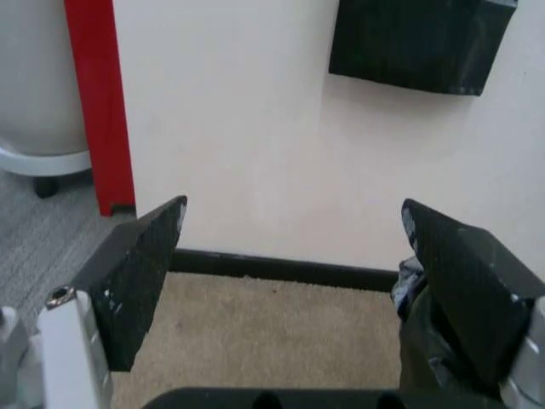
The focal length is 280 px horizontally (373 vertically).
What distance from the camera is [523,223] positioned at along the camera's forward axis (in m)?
0.668

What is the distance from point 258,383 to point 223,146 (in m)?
0.364

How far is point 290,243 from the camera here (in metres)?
0.687

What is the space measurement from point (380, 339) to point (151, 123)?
625mm

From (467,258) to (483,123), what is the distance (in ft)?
2.049

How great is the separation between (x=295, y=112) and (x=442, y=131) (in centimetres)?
31.1

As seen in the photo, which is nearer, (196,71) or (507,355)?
(507,355)

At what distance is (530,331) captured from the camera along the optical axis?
7.0 centimetres

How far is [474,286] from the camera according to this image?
0.277 ft

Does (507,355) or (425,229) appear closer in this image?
(507,355)

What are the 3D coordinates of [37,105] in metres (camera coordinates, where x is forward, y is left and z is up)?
(0.709, 0.611, 0.201)

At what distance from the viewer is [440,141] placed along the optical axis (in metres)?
0.581

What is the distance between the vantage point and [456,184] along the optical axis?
62.5cm

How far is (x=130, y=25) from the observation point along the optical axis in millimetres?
483

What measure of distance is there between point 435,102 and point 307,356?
18.70 inches

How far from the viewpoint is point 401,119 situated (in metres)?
0.563

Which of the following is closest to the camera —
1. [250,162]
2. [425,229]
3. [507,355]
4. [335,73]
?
[507,355]

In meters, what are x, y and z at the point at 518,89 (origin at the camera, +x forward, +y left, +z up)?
(0.536, -0.485, 0.175)

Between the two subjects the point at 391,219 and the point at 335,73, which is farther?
the point at 391,219

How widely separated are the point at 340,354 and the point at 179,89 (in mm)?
536

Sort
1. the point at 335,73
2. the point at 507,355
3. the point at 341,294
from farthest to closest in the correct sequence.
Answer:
the point at 341,294
the point at 335,73
the point at 507,355

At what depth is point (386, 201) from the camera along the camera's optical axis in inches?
25.28

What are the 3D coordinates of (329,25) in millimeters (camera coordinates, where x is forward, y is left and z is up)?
(489, -105, 243)
